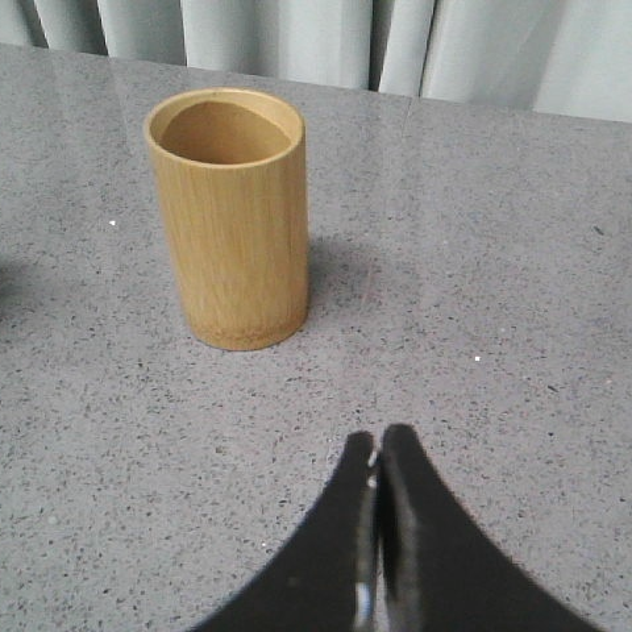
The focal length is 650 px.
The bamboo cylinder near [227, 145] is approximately 7.3 centimeters in width.
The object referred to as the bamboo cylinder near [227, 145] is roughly 14.6 centimeters long.
